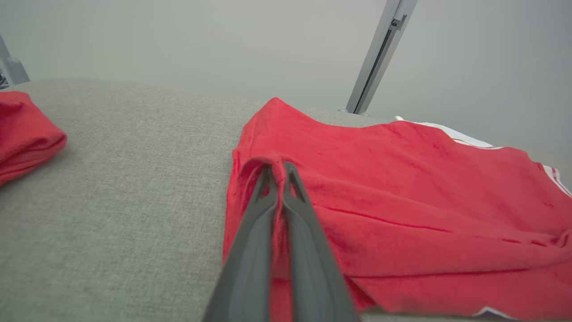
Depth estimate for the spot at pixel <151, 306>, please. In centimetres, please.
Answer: Approximately 11 cm
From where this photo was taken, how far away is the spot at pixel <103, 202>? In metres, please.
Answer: Approximately 0.15 m
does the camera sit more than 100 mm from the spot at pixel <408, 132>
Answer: Yes
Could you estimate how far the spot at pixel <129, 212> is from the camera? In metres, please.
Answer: Approximately 0.15 m
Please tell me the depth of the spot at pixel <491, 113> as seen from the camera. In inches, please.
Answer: Approximately 25 in
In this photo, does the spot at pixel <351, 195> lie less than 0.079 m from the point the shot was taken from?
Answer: No
